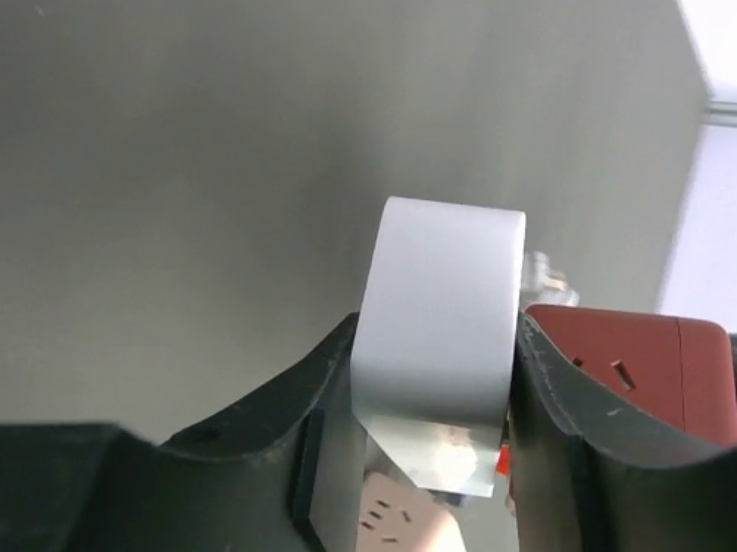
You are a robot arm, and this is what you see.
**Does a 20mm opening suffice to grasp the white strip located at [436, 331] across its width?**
no

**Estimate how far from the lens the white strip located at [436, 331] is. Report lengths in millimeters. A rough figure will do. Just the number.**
111

